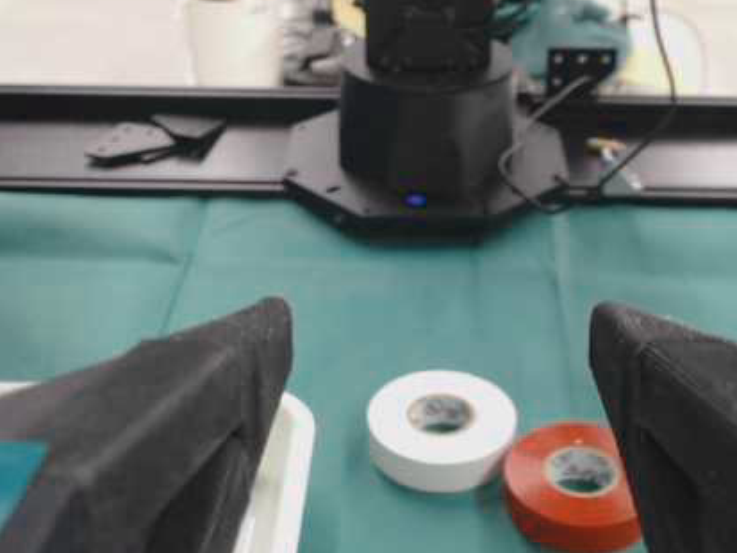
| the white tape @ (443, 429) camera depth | 60.0 cm. |
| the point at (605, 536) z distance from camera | 52.1 cm. |
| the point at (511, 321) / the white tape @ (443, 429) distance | 11.8 cm. |
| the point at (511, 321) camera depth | 69.3 cm. |
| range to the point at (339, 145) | 83.9 cm. |
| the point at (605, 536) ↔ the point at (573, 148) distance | 42.5 cm. |
